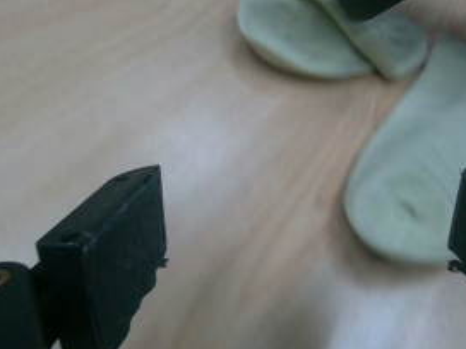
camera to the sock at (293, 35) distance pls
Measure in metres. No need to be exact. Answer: Somewhere near 0.20 metres.
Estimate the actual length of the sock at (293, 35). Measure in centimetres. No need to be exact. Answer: around 8 centimetres
